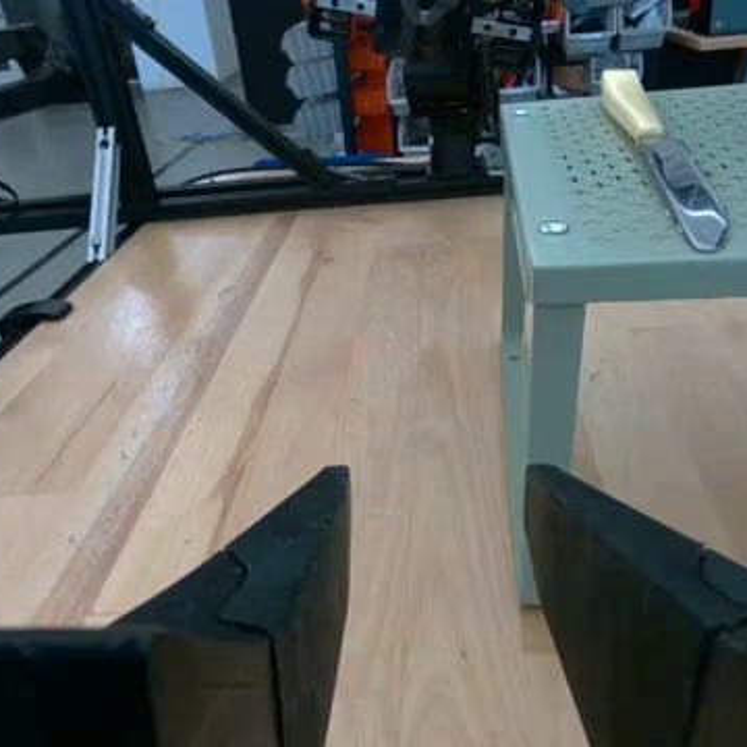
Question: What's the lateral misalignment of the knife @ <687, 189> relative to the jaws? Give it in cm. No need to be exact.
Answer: right by 9cm

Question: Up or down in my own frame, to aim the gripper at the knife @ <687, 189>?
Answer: up

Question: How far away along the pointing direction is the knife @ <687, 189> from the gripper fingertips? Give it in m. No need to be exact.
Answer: approx. 0.13m

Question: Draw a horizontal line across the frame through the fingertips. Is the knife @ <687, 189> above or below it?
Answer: above

